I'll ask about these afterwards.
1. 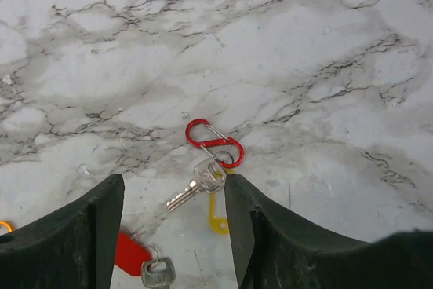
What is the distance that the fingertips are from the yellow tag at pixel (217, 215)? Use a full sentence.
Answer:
The separation between the fingertips and the yellow tag at pixel (217, 215) measures 3.8in.
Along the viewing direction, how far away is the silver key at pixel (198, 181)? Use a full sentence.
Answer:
The silver key at pixel (198, 181) is at a depth of 9.5in.
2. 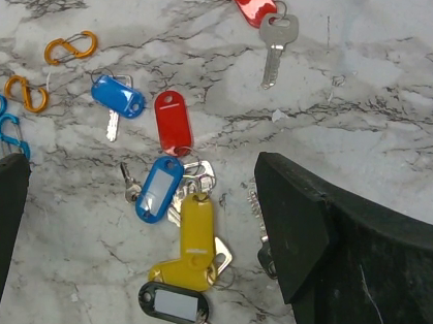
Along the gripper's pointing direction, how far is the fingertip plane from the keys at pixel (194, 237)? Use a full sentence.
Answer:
The keys at pixel (194, 237) lies ahead of the gripper tips, along the gripper axis, by 0.8in.
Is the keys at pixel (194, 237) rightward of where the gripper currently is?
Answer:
Yes
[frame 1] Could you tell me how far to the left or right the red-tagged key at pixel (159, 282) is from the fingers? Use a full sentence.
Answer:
The arm's lateral step to align the jaws with the red-tagged key at pixel (159, 282) is 0.6in to the left.
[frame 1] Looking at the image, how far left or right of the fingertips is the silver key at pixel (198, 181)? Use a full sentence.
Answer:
The lateral offset of the silver key at pixel (198, 181) from the gripper fingertips is 0.6in to the right.
